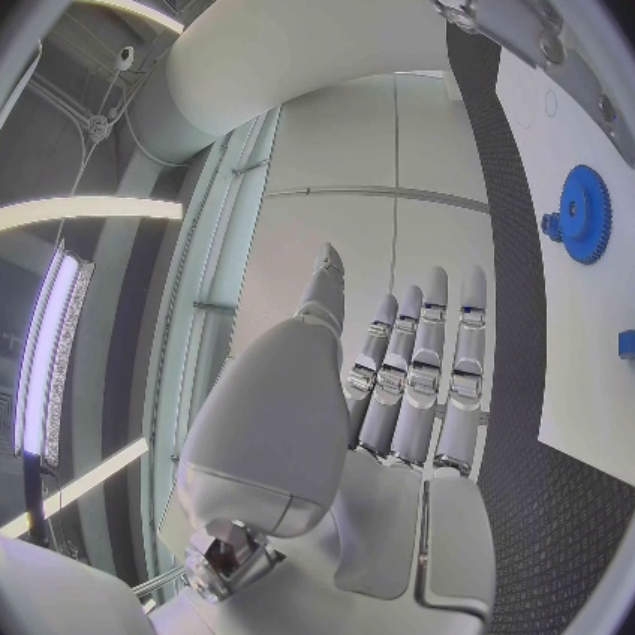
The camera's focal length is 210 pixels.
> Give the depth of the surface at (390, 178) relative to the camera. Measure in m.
About 1.018 meters.
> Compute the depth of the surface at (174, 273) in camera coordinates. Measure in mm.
About 1696 millimeters.
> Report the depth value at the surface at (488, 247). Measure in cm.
About 78.7 centimeters.
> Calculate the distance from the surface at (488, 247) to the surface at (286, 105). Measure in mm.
About 1795 millimeters.
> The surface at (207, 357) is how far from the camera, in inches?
About 76.9 inches.
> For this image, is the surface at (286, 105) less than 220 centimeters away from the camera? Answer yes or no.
Yes.
